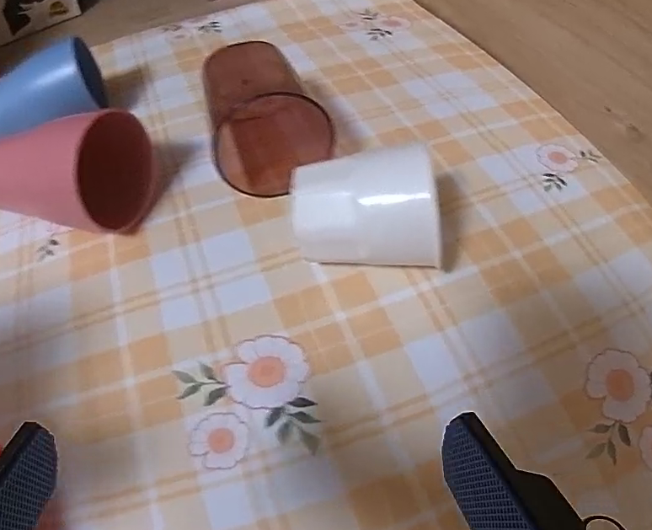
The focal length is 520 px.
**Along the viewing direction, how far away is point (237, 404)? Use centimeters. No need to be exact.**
Somewhere near 22 cm.

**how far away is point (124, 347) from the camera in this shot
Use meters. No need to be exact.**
I'd estimate 0.24 m.

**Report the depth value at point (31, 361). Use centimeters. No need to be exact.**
It's roughly 24 cm from the lens.

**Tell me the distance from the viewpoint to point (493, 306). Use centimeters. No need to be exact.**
That's 25 cm.

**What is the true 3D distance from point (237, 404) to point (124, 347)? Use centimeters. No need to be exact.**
Looks like 7 cm.

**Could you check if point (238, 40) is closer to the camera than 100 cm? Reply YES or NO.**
YES

